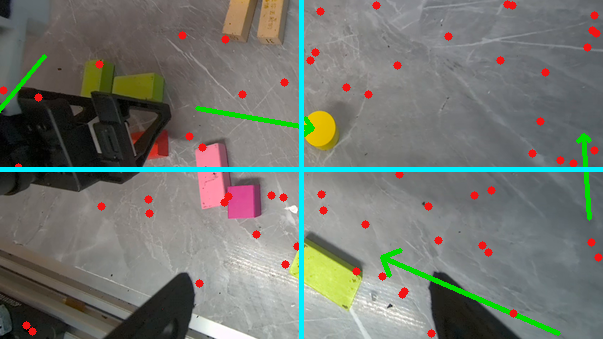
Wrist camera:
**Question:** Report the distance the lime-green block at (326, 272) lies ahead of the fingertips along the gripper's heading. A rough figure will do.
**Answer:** Approx. 8 centimeters.

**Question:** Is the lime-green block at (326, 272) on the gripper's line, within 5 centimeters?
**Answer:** No.

